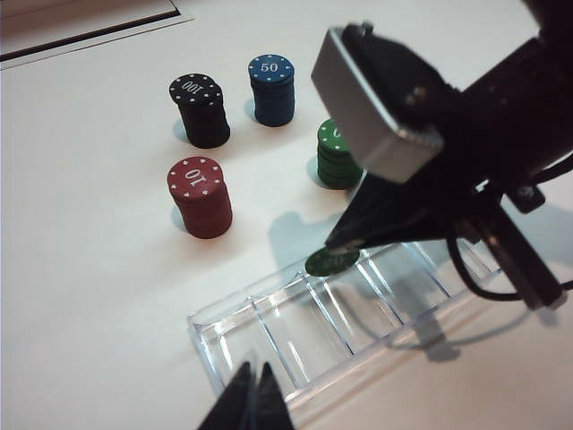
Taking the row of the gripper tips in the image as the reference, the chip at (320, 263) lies above it.
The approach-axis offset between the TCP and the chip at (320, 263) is 6.6 inches.
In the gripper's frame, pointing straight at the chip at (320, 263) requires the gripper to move down.
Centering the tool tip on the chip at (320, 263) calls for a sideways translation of 1.0 inches to the right.
